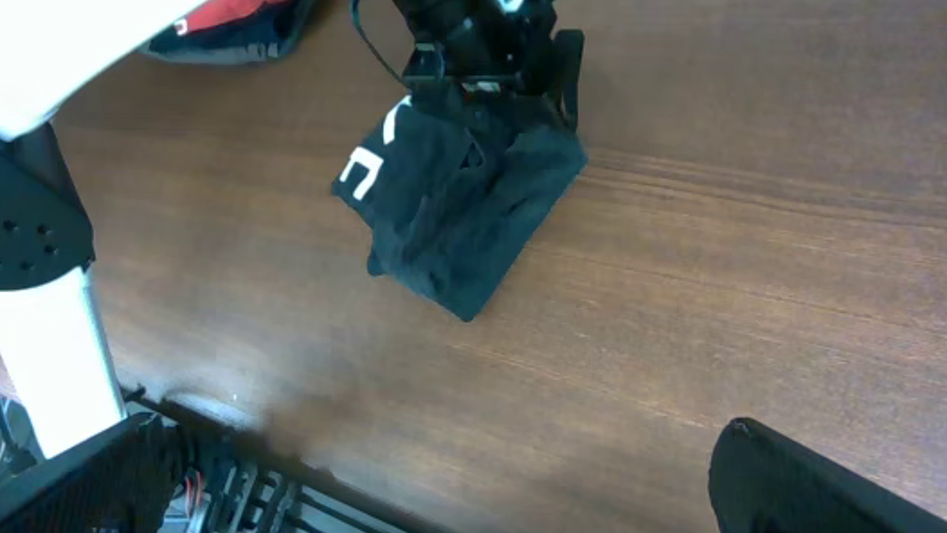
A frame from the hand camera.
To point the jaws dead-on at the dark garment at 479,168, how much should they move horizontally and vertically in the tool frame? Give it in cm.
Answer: Right by 3.1 centimeters, then down by 9.1 centimeters
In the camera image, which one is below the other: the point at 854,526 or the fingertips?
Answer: The point at 854,526
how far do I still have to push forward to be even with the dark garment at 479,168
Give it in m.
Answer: 0.418 meters
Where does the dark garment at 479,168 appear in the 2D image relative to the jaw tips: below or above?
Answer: Above
